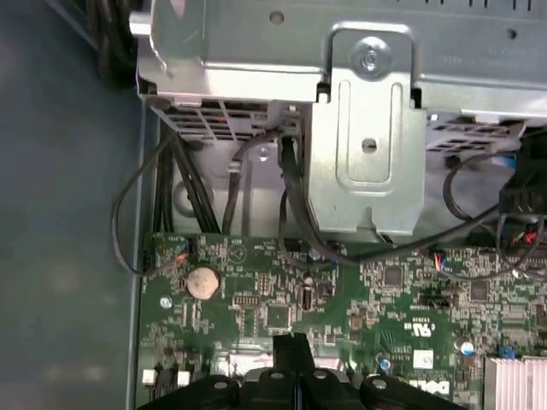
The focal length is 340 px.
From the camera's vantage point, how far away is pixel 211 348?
0.217m

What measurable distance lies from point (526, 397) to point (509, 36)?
212 mm

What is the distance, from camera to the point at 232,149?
23.5 cm

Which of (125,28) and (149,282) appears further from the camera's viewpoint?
(149,282)

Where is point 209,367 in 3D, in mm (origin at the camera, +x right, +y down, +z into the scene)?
(-40, 102, 216)

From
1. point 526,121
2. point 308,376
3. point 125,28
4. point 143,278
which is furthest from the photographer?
point 143,278

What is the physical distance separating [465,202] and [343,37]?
0.519 ft

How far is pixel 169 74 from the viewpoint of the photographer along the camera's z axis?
13.9 cm

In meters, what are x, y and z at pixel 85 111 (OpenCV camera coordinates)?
(-0.082, -0.043, 0.149)

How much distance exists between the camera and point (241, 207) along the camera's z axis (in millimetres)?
234

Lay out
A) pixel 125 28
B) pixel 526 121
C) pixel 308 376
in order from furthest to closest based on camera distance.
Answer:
pixel 526 121 > pixel 125 28 > pixel 308 376

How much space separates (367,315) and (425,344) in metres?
0.043

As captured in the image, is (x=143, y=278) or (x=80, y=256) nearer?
(x=80, y=256)

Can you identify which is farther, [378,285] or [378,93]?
[378,285]

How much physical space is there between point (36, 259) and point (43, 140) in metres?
0.043

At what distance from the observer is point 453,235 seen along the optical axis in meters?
0.207

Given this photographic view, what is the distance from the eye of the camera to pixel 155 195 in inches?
9.11

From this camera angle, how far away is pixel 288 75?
142 millimetres

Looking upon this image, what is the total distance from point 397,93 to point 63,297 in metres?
0.162

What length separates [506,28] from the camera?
0.465ft

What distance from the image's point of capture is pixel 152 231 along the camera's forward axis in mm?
225

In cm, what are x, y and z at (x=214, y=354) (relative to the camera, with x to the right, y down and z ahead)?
(-3.7, 9.4, 21.7)

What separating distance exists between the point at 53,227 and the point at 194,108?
0.256 feet
